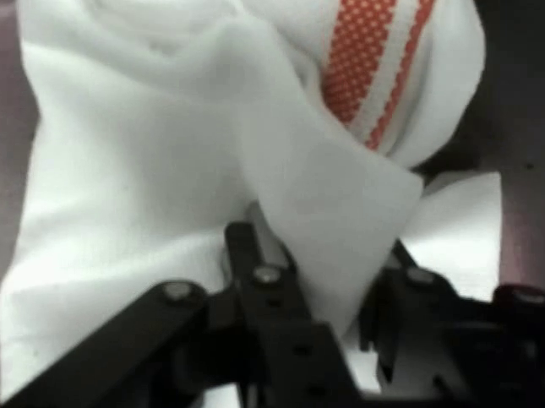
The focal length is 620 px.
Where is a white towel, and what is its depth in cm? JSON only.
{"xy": [251, 40], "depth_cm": 13.6}
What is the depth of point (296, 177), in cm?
13.6
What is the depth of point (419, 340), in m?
0.11
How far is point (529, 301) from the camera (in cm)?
12.0
